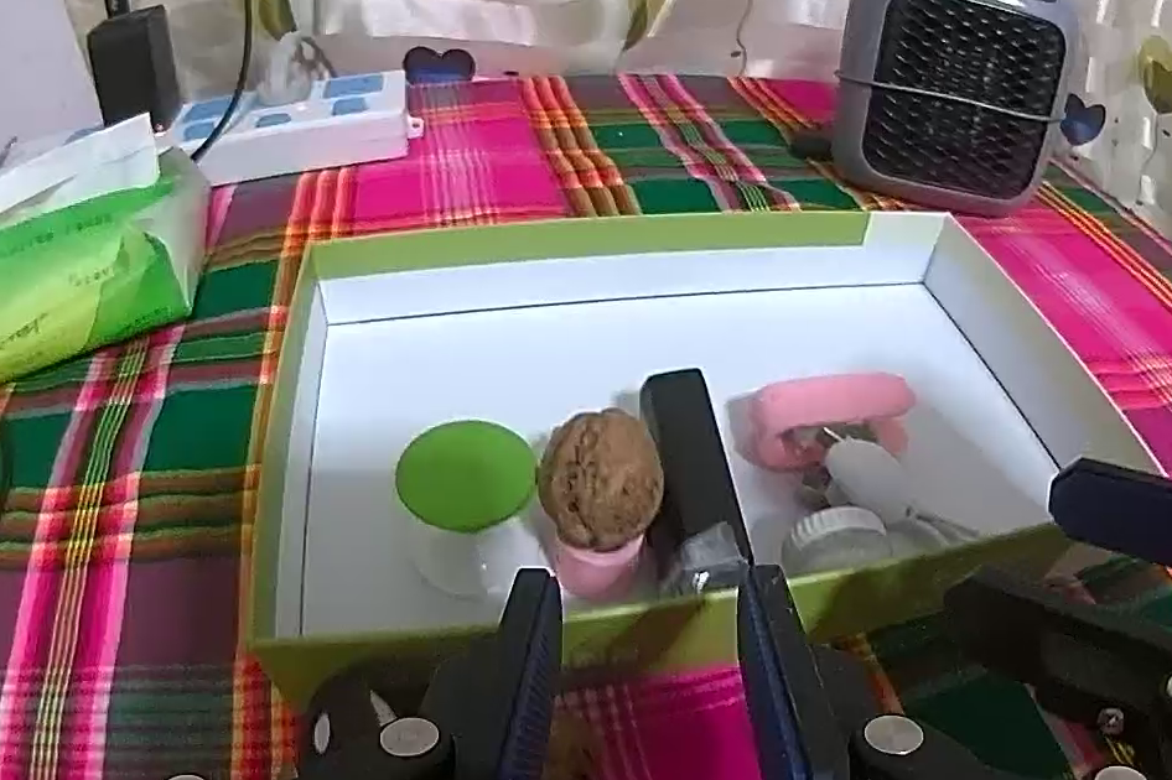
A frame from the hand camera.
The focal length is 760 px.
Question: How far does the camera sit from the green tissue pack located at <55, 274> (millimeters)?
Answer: 220 millimeters

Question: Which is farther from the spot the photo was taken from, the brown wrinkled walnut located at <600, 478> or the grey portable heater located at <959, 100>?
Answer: The grey portable heater

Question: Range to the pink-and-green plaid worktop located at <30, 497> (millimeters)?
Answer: 184 millimeters

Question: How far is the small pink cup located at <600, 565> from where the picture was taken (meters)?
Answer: 0.173 meters

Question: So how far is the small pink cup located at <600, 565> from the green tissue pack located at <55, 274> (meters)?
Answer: 0.232 meters

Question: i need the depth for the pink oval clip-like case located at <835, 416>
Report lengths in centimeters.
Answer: 21.2 centimeters

